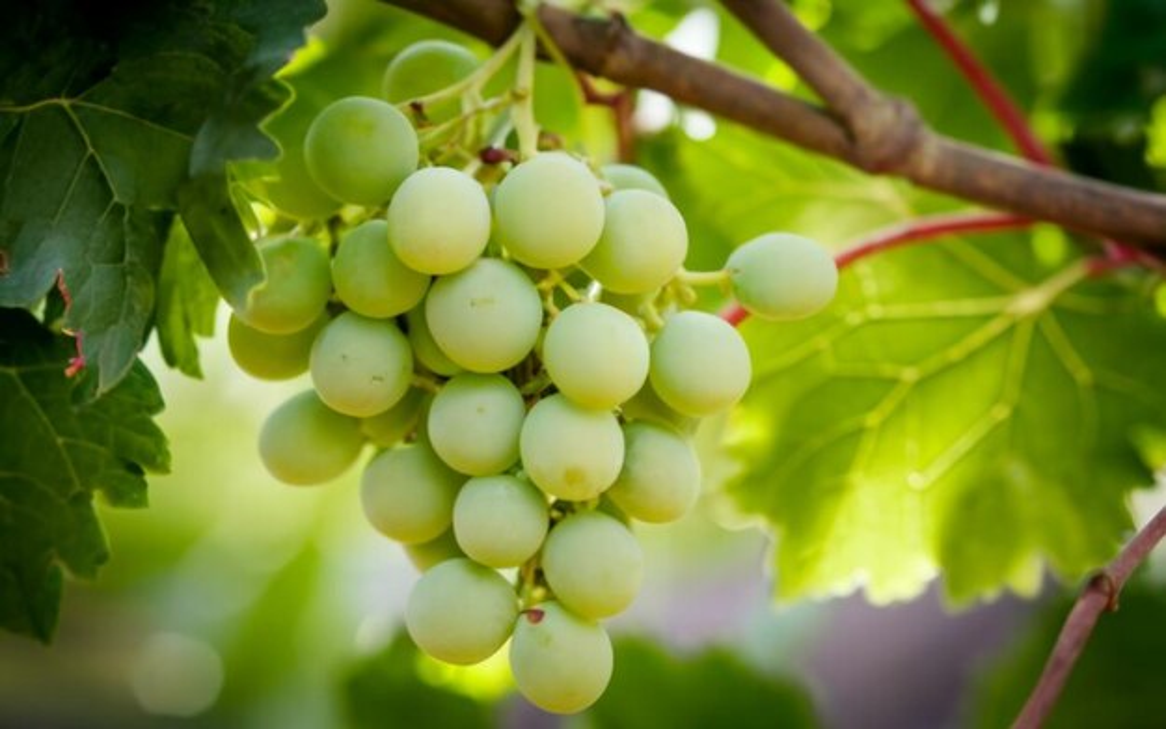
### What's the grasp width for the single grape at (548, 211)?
About 0.7 inches

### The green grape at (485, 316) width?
About 0.7 inches

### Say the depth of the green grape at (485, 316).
About 12.3 inches

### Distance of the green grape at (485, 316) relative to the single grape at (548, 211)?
About 0.7 inches

